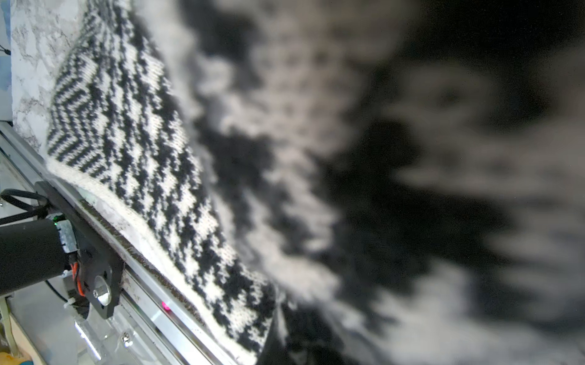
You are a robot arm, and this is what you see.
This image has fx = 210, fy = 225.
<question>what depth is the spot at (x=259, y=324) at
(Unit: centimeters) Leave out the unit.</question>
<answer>11.1</answer>
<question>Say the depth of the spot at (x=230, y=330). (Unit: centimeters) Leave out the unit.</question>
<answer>11.9</answer>
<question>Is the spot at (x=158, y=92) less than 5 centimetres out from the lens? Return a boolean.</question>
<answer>false</answer>
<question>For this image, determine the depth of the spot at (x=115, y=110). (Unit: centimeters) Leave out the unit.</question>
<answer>13.8</answer>
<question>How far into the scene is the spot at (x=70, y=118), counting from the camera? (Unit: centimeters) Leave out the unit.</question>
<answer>15.8</answer>
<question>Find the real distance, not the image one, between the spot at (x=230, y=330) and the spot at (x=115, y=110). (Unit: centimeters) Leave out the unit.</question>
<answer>15.0</answer>
